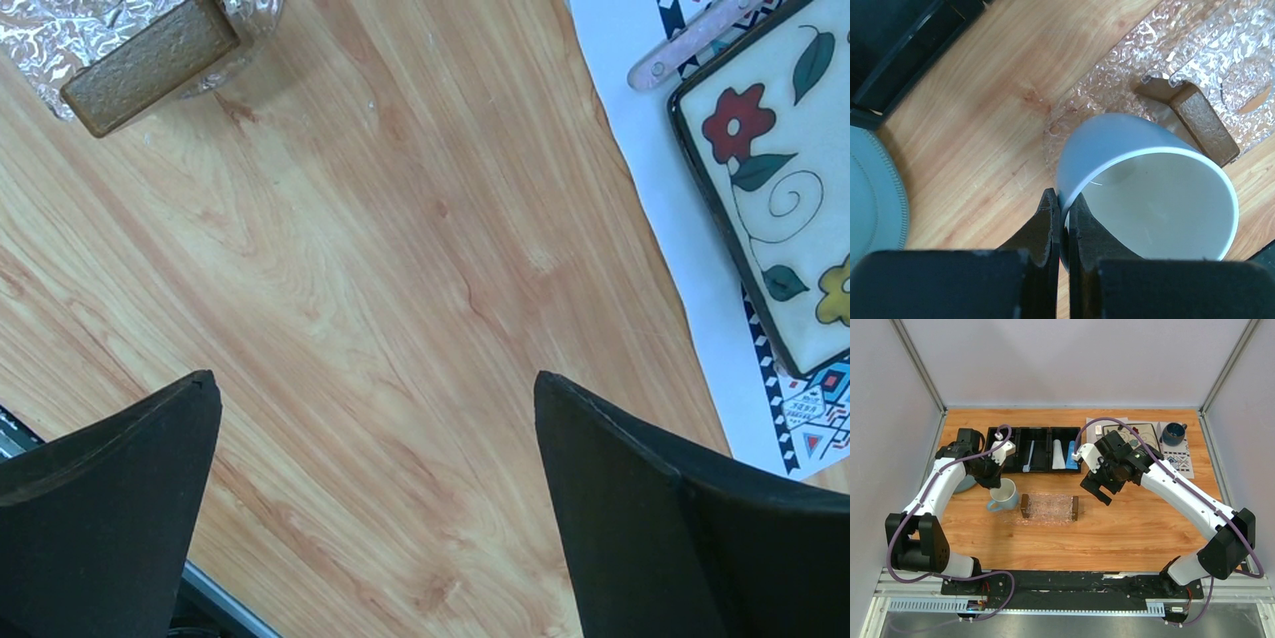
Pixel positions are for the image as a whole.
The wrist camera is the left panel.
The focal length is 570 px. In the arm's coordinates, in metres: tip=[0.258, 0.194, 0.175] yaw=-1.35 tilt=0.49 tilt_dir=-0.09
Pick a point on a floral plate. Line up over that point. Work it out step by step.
Floral plate: at (830, 160)
Where the gripper would land: (320, 227)
Gap right in the image ≈ 0.273 m
Gap up in the image ≈ 0.028 m
Image right, in the arm's axes = (cos(yaw), sin(yaw)) = (cos(-1.35), sin(-1.35)) = (0.219, -0.976)
Image up, in the arm's axes = (-sin(yaw), cos(yaw)) = (0.976, 0.219)
Move = gap right × image right + gap up × image up = 0.273 × (0.219, -0.976) + 0.028 × (0.976, 0.219) = (0.087, -0.260) m
Goal = tip + move = (0.258, 0.194) + (0.087, -0.260) = (0.345, -0.066) m
Distance to move = √(0.087² + (-0.260)²) = 0.274 m
Lined up before the move (within 0.02 m)? 0.274 ≥ 0.02, so no
